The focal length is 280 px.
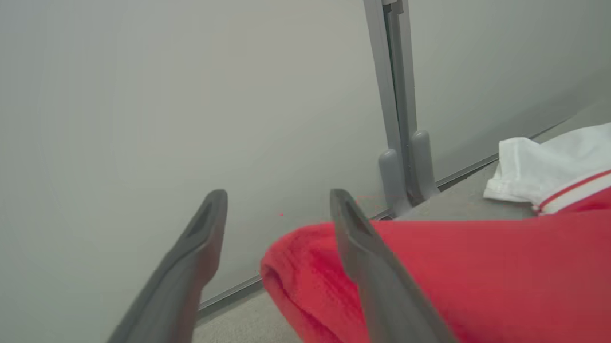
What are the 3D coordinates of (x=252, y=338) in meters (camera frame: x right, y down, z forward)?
(-0.046, 0.148, 0.240)

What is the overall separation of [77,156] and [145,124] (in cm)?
9.1

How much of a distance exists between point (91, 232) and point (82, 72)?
20.9 centimetres

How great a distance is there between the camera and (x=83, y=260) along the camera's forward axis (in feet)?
1.19

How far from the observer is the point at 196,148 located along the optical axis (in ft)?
1.24

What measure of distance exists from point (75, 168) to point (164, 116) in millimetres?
127

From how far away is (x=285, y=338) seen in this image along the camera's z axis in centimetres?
22.9

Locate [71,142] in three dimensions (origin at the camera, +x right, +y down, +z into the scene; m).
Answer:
(-0.280, -0.036, 0.312)

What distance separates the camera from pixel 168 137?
14.08 inches

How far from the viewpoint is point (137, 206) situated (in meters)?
0.37

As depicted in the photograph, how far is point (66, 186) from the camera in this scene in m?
0.33

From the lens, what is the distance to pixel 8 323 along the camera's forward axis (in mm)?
352

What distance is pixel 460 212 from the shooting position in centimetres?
27.5

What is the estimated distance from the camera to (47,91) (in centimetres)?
28.5

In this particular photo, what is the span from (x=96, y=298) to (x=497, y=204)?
1.748ft

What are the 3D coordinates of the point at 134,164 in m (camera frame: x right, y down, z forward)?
(-0.224, -0.009, 0.352)

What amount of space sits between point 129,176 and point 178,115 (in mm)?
106

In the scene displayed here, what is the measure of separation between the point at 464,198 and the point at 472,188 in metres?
0.02
